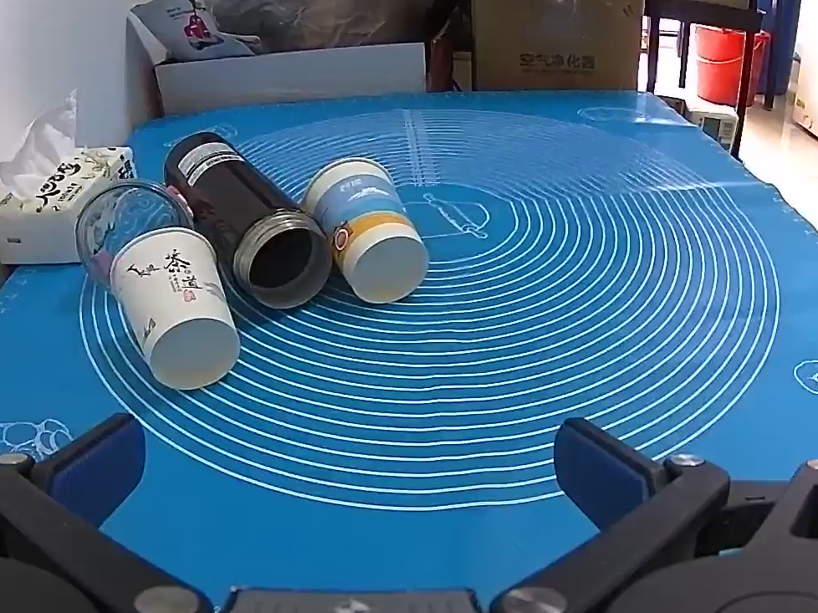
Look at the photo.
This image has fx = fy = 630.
1. width of the white paper cup @ [165, 275]?
~5.5 centimetres
2. Could you estimate how far the white paper cup @ [165, 275] is from the camera?
~33.2 centimetres
3. In this picture, how far from the camera is the tissue box @ [29, 230]?
~45.0 centimetres
